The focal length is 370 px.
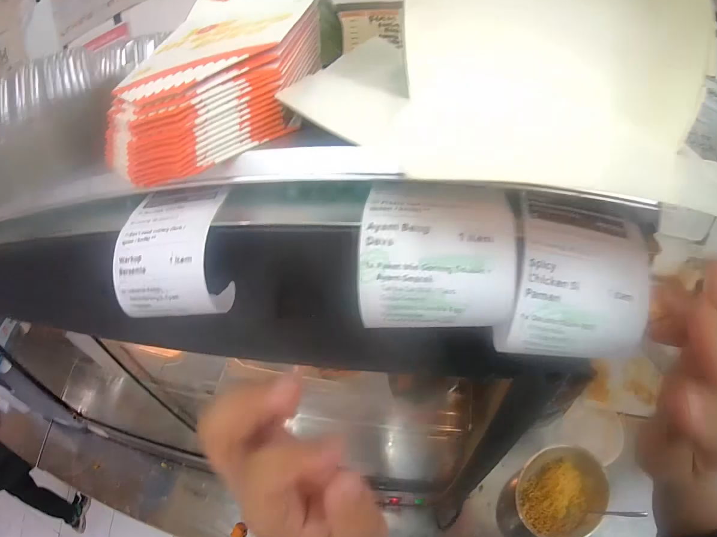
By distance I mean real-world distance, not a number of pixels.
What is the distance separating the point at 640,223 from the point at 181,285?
19.8 centimetres

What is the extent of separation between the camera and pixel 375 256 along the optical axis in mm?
131

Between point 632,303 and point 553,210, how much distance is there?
4.9cm

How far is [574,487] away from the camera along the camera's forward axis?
0.502m

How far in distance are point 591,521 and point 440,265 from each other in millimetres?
690

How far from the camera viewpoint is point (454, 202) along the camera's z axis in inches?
5.41

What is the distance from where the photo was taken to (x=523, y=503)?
522mm

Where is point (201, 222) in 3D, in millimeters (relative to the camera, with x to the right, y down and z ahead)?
(-66, -20, 144)

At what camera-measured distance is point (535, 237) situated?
123 millimetres

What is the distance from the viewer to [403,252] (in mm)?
129

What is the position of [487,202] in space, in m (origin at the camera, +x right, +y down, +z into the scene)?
(0.049, -0.026, 0.137)

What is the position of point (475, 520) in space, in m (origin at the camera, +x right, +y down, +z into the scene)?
(0.208, 0.462, 0.537)

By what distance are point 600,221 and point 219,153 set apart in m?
0.161

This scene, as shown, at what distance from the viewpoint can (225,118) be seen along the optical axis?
0.469ft

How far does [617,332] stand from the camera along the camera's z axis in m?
0.113

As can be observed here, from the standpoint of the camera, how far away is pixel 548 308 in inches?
4.72
